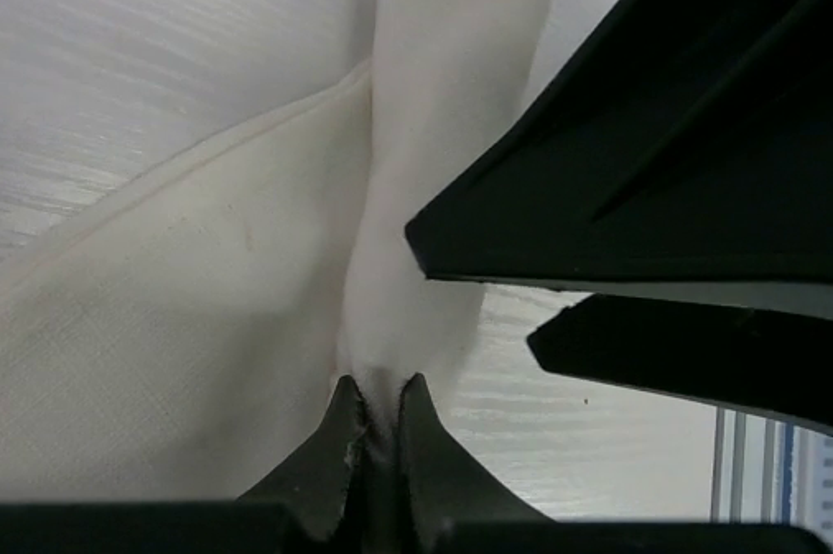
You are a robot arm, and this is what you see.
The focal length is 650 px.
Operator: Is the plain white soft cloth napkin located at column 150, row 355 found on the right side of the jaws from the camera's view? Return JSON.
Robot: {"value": false}
